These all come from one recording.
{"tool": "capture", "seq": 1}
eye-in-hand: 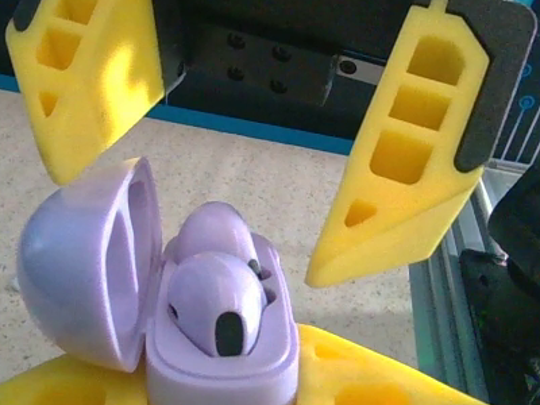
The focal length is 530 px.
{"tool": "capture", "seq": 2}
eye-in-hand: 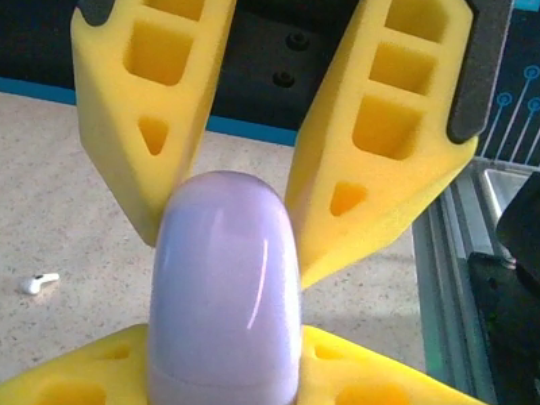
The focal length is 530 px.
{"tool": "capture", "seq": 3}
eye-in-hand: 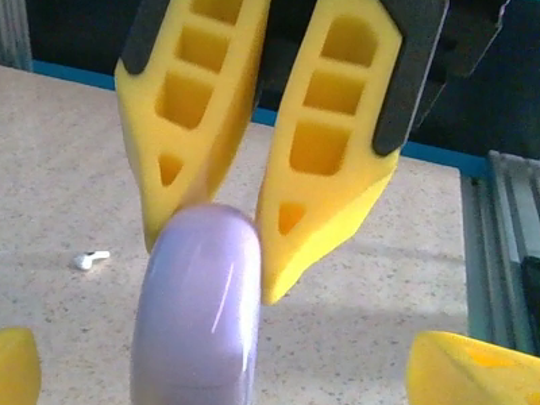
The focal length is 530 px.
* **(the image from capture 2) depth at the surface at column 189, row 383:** 6 centimetres
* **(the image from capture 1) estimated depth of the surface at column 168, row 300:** 7 centimetres
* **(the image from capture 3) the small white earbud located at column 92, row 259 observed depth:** 46 centimetres
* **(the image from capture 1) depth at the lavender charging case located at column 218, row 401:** 6 centimetres
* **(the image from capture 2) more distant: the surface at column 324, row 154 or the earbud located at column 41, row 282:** the earbud located at column 41, row 282
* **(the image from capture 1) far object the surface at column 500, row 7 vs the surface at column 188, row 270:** the surface at column 500, row 7
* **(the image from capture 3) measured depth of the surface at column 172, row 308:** 8 centimetres
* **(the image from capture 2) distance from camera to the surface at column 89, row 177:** 58 centimetres
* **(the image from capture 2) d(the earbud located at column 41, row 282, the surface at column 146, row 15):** 40 centimetres
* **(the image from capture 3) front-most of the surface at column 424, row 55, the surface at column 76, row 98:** the surface at column 424, row 55
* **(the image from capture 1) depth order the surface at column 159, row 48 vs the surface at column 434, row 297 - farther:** the surface at column 434, row 297
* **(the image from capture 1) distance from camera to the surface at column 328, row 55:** 16 centimetres
